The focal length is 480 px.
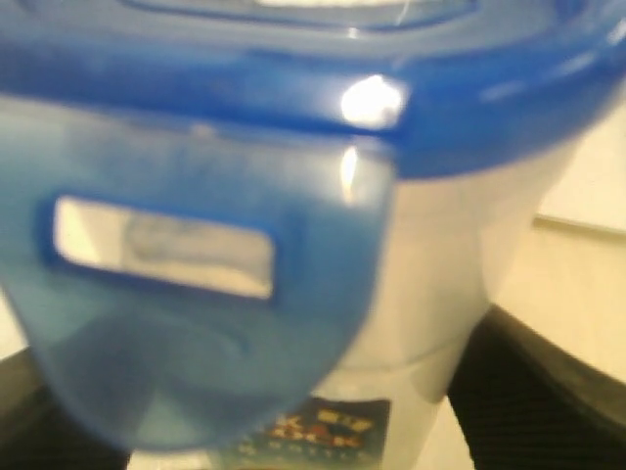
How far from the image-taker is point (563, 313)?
0.225 metres

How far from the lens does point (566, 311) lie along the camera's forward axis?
226mm

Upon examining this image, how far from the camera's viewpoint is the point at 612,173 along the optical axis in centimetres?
29.6

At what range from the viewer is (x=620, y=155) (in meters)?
0.309

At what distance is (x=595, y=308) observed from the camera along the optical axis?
226 millimetres

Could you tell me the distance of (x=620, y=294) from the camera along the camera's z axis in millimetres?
232

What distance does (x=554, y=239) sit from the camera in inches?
10.15

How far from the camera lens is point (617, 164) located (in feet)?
0.993
